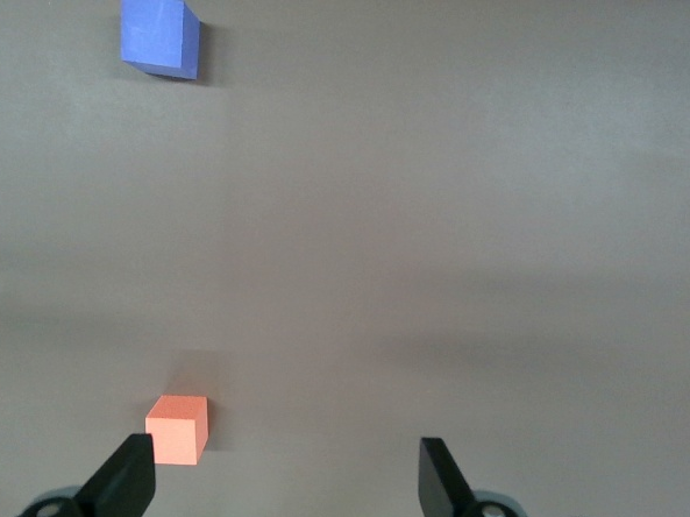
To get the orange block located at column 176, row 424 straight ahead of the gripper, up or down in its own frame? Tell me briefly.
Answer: It's down.
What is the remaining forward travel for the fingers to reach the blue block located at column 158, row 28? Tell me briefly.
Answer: Looks like 30.6 centimetres.
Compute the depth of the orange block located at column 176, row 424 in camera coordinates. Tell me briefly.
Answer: Approximately 54.4 centimetres.
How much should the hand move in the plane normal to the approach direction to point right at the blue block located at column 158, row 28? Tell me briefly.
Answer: I'd say 14.4 centimetres to the left and 27.2 centimetres up.
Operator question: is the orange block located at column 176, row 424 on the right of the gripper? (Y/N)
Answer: N
